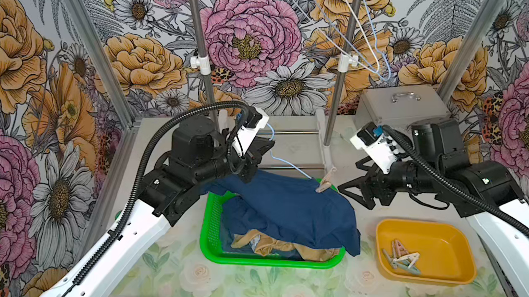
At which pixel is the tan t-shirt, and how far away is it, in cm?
(262, 245), 80.4 cm
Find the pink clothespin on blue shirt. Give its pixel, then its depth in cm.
(399, 249), 88.7 cm
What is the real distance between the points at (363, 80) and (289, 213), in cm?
63.3
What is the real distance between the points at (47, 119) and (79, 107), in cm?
14.8
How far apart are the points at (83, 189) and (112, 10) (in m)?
0.548
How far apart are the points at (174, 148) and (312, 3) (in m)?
0.676
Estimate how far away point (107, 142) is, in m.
1.129
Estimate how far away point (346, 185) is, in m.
0.620
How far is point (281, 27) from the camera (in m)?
0.992
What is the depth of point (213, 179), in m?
0.574
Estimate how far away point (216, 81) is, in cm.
115.0
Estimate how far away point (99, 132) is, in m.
1.070
